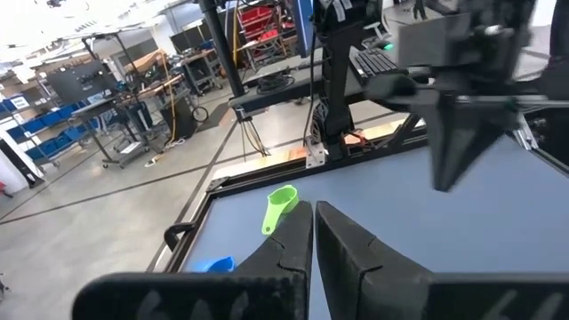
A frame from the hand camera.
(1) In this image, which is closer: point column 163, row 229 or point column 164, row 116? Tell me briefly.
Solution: Point column 163, row 229 is the nearer one.
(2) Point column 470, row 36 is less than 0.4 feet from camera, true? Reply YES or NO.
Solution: NO
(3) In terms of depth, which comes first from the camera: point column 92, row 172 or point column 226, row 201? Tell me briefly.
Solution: point column 226, row 201
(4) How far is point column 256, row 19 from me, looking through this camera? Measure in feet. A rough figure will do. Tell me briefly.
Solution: 16 feet or so.
